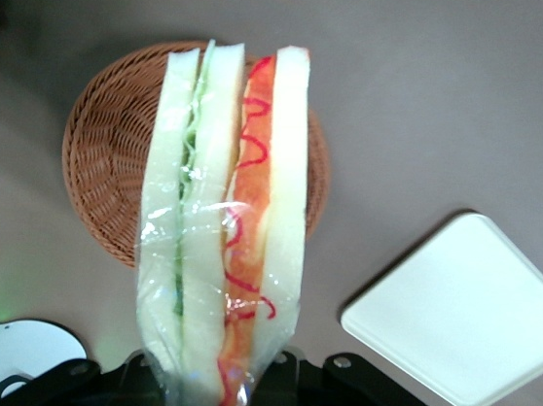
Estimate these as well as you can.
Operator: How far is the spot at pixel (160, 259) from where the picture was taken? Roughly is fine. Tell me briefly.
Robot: I'd say 0.12 meters.
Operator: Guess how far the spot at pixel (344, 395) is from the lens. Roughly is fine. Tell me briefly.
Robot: Somewhere near 0.10 meters.
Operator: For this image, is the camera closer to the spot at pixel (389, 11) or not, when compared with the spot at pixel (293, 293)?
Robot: nope
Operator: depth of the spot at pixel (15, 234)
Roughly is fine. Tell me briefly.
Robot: That's 0.50 meters.
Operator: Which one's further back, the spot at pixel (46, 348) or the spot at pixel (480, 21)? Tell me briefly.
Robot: It's the spot at pixel (46, 348).
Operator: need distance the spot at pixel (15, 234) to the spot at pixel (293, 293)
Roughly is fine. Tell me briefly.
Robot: That's roughly 0.52 meters.
